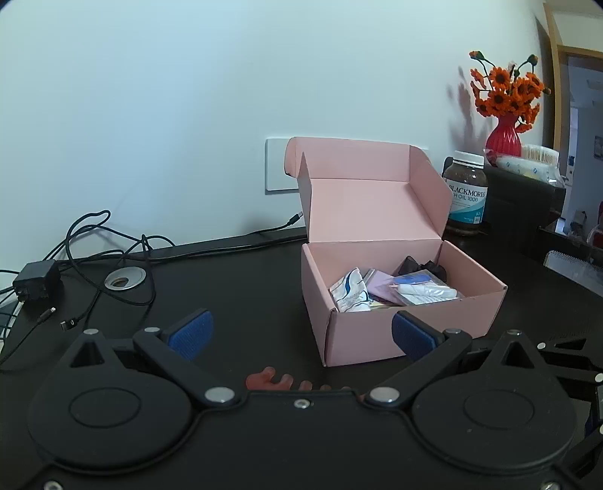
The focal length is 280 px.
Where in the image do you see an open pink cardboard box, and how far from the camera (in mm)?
(371, 334), 200 mm

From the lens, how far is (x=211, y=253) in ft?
1.289

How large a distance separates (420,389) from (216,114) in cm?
44.5

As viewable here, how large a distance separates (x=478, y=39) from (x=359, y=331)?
1.000m

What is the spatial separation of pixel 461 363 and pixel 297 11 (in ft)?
1.824

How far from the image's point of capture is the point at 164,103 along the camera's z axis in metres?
0.350

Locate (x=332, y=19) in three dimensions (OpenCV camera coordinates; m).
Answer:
(0.059, -0.437, 0.411)

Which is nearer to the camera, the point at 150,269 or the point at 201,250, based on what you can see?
the point at 150,269

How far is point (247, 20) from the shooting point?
35.2cm

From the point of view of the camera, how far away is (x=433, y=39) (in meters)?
0.526

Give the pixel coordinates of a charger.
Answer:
(35,281)

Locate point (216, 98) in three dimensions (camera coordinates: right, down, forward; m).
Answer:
(-0.134, -0.231, 0.385)

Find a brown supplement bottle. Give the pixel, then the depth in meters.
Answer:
(466, 193), 0.468 meters

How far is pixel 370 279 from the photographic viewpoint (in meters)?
0.289

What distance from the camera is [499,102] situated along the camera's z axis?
0.530m

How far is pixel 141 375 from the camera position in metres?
0.060

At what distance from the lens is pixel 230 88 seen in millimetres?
389

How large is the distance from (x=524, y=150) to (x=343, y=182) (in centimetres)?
51.5

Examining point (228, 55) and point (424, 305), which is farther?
point (228, 55)

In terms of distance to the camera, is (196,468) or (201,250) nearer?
(196,468)

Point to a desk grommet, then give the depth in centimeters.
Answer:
(124, 281), 29.8 centimeters
